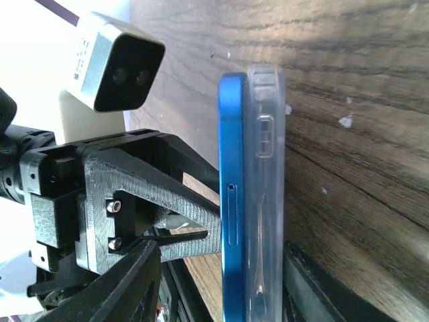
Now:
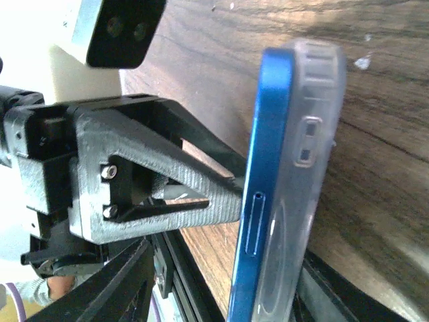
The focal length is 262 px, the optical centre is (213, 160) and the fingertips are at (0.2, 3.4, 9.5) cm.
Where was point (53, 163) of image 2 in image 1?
[63, 200]
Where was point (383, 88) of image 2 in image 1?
[364, 146]
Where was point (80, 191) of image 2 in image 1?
[86, 225]
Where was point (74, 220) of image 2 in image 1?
[80, 253]
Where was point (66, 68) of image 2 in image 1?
[75, 111]
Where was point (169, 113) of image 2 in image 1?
[169, 148]
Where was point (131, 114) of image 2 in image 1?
[134, 151]
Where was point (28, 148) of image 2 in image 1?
[41, 187]
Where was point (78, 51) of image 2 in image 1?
[87, 99]
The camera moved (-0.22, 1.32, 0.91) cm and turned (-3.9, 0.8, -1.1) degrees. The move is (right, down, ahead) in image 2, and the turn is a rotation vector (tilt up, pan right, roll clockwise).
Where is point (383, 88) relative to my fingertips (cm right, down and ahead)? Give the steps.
Match in image 1: (364, 146)
Lens distortion: small
With the camera's turn undone = (364, 146) rotated by (3.9, -0.8, 1.1) degrees = (360, 131)
Disparity in y = 131 - 88 = 43 px
Pixels from centre = 131 - 160 = -29 px
Depth = (focal length * move down - pixels from centre * move ahead) / disparity = (262 * 1.32 - (-29) * 0.91) / 43 = (345.84 - (-26.39)) / 43 = 372.23 / 43 = 8.7 cm
Right of the camera = (x - centre x) * depth / focal length = (383 - 213) * 8.7 / 262 = 5.6 cm
Down from the camera = (y - centre y) * depth / focal length = (88 - 160) * 8.7 / 262 = -2.4 cm
Offset = (right, down, depth) - fingertips = (5.6, -2.4, 8.7) - (0.2, 3.4, 9.5) = (5.4, -5.8, -0.8) cm
Between the fingers? no
